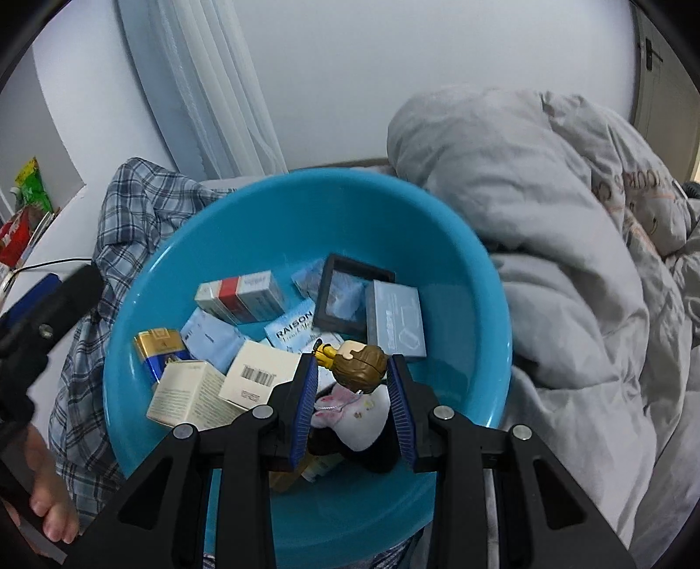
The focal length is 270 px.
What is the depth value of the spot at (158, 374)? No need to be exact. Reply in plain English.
I'd estimate 193 millimeters.

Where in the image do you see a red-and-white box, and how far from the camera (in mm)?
(240, 298), 247 millimeters

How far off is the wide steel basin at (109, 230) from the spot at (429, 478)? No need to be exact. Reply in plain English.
I can't tell, because I don't see any wide steel basin.

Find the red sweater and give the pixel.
I'd need a view that shows the red sweater, and this one doesn't.

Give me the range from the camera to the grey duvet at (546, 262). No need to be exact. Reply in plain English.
That's 156 millimeters.

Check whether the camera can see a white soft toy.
Yes.

